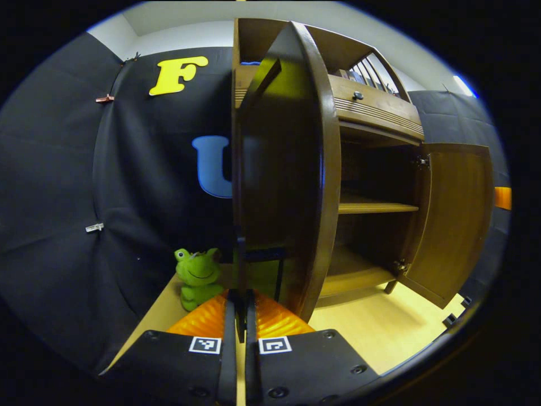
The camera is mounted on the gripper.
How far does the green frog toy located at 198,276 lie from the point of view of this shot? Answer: It's 17.7 in away.
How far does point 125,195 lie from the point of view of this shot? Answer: It's 24.8 in away.
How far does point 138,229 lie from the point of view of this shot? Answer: It's 26.5 in away.
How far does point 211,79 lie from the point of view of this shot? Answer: It's 24.5 in away.
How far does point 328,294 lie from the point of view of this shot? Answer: It's 19.2 in away.
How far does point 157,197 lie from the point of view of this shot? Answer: It's 26.9 in away.
